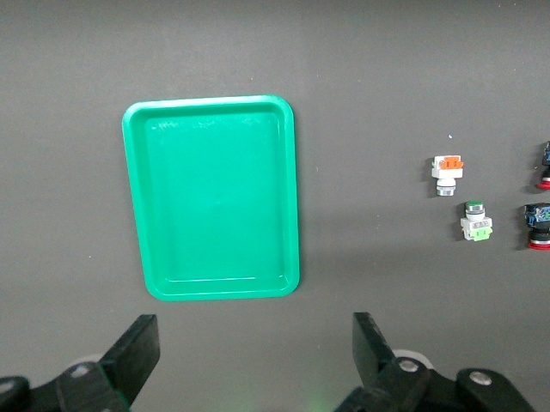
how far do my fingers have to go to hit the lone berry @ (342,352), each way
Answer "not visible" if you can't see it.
not visible
Find the green tray and give the pixel. Answer "not visible" if you can't see it.
(210,197)
